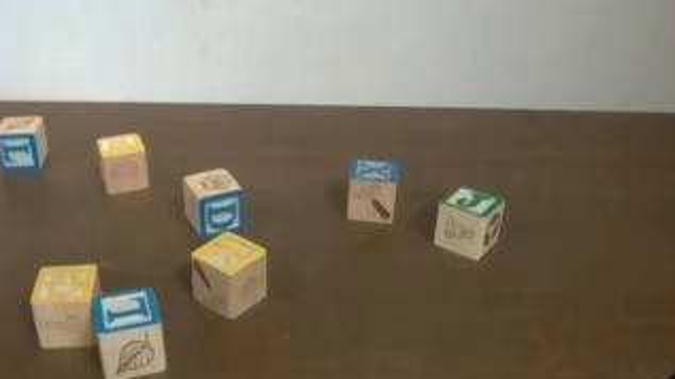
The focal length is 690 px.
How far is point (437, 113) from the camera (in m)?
0.604
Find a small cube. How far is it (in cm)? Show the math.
Location: (228, 260)
Edge pixels: (229, 233), (229, 318)
Size in the image = 318 − 233 = 85 px
Physical size ≈ 4.6 cm
Depth = focal length × physical size / size in the image = 690 × 4.6 / 85 = 37.3 cm
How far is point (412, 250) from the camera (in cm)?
42.6
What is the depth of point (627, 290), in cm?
38.7
